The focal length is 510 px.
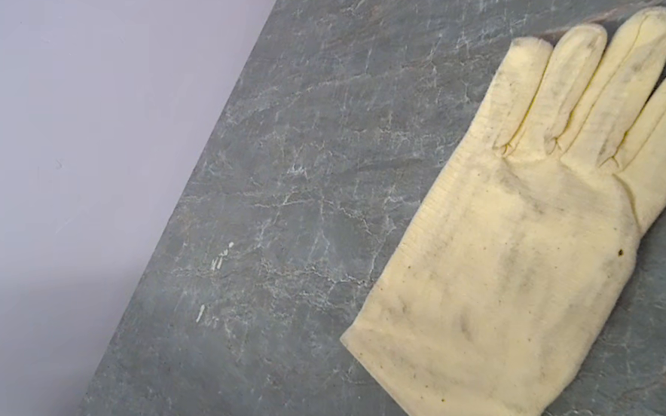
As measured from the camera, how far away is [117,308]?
25.15 inches

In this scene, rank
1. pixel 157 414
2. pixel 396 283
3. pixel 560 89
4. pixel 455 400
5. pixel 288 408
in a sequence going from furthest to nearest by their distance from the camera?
1. pixel 157 414
2. pixel 288 408
3. pixel 396 283
4. pixel 560 89
5. pixel 455 400

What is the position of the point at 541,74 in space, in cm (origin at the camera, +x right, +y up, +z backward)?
(12.7, 7.6, -31.3)

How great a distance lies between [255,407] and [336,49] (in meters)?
0.324

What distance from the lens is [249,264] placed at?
1.536ft

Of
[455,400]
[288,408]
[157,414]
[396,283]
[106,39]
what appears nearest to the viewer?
[455,400]

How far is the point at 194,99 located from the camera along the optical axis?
65.1cm

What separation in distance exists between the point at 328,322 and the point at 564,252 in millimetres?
175

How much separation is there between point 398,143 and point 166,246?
0.338 metres

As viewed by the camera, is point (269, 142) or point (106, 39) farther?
point (106, 39)

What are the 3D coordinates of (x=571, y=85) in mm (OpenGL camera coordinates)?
(135, 65, -292)

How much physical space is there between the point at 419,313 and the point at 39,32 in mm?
504

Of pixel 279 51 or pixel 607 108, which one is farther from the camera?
pixel 279 51

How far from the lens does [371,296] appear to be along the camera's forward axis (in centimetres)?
34.4

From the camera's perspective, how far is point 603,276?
23.9cm

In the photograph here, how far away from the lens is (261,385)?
39.2cm

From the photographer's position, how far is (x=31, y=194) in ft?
1.867

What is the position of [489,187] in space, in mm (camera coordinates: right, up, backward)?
(94, 11, -307)

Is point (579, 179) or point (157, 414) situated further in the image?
point (157, 414)

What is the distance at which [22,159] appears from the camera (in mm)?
560

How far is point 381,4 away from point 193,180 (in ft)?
0.972

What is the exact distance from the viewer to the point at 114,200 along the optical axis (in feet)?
2.027

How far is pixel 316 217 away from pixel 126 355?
0.295m
